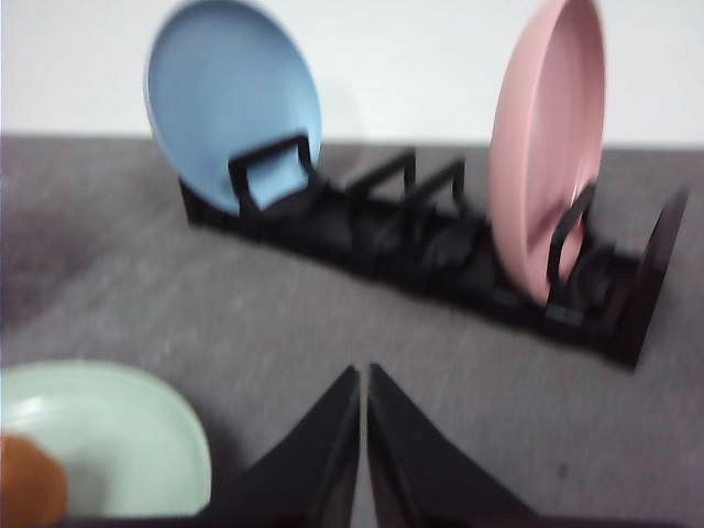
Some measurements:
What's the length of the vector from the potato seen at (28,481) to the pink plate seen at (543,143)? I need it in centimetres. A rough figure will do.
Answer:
About 35 cm, straight-line.
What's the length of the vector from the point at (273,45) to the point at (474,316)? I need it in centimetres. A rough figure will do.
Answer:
About 34 cm, straight-line.
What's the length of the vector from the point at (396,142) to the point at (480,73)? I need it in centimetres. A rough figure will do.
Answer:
About 14 cm, straight-line.
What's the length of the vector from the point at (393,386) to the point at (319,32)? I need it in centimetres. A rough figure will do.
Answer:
About 65 cm, straight-line.
